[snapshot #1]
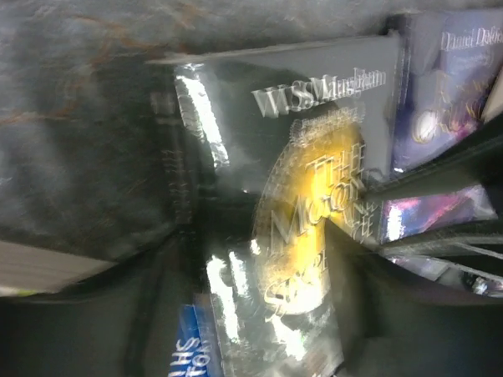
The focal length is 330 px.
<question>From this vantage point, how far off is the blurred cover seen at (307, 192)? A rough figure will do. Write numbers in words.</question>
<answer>Fifteen centimetres.</answer>
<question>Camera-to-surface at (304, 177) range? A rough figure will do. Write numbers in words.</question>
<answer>Fifteen centimetres.</answer>
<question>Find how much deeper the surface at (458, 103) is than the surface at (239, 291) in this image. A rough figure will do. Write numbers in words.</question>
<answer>Nine centimetres.</answer>
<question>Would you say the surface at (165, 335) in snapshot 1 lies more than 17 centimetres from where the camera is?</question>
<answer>No.</answer>
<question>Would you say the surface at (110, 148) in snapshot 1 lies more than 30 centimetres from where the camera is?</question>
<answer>No.</answer>
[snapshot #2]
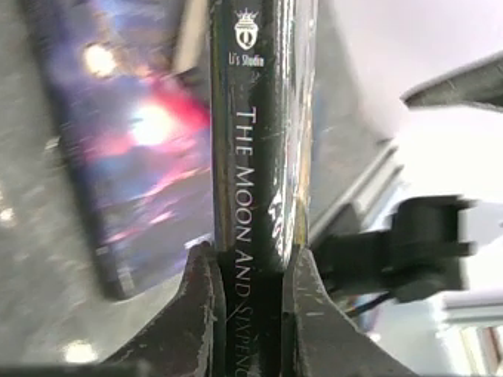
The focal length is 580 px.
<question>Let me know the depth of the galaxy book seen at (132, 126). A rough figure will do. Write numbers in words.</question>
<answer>Thirty-eight centimetres.</answer>
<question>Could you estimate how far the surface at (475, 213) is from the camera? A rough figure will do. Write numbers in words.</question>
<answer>Fifty-one centimetres.</answer>
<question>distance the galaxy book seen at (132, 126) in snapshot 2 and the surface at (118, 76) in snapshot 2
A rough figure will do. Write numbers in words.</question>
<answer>Three centimetres.</answer>
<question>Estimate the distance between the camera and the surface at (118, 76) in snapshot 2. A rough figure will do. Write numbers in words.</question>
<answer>Thirty-eight centimetres.</answer>
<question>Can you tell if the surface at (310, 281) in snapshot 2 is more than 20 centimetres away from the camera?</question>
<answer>No.</answer>
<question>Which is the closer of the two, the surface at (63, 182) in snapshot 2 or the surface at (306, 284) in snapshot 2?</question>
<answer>The surface at (306, 284) in snapshot 2.</answer>
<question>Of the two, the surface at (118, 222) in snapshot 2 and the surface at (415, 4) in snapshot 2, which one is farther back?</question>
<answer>The surface at (415, 4) in snapshot 2.</answer>
